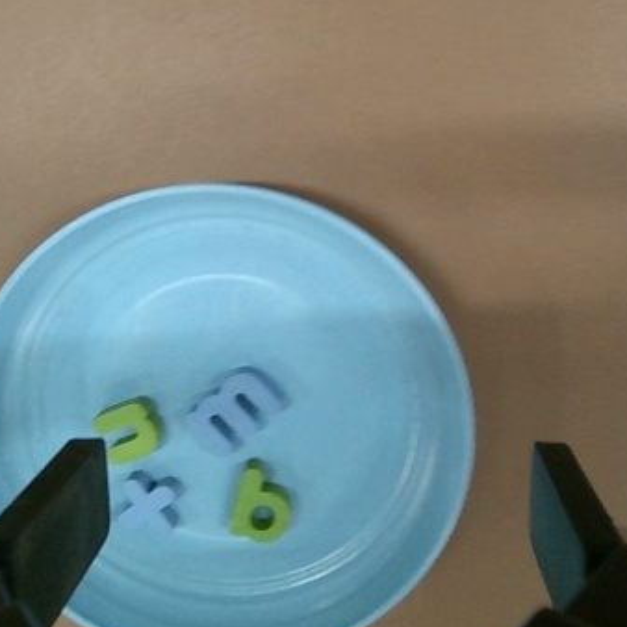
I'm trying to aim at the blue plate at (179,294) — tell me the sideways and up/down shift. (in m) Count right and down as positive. (-0.065, -0.017)
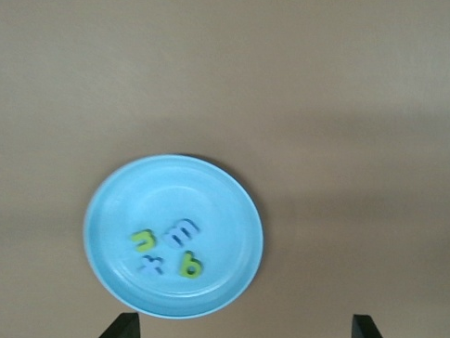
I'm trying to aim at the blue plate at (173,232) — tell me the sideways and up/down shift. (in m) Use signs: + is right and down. (-0.101, +0.000)
